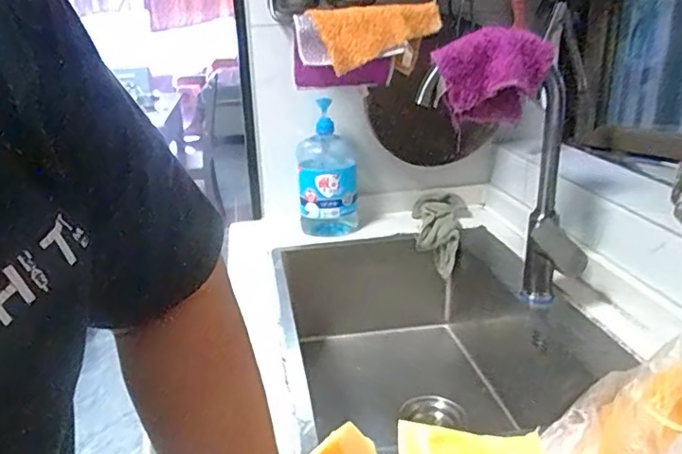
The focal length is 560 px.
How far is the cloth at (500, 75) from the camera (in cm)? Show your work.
Opposite edges: (430, 56), (554, 56)
True size ≈ 17.0 cm
Size in the image = 554 - 430 = 124 px
Distance from the camera = focal length · true size / size in the image = 560 · 17.0 / 124 = 76.8 cm
